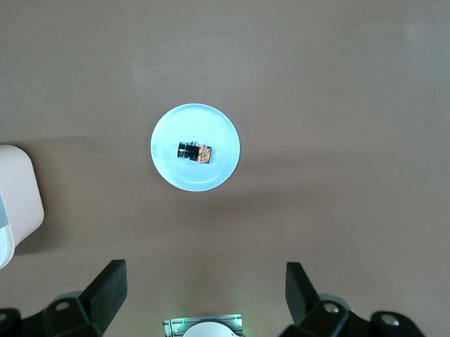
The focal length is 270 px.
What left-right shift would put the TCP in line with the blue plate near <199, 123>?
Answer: Taken left-right from the claw, the blue plate near <199, 123> is located 0.042m to the left.
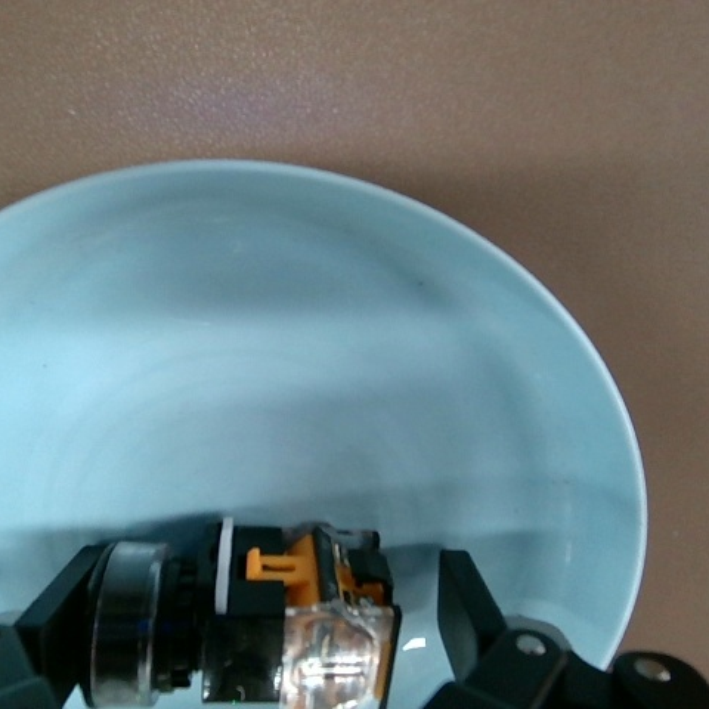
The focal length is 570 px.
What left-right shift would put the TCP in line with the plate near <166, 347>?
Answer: Taken left-right from the claw, the plate near <166, 347> is located 0.023m to the left.
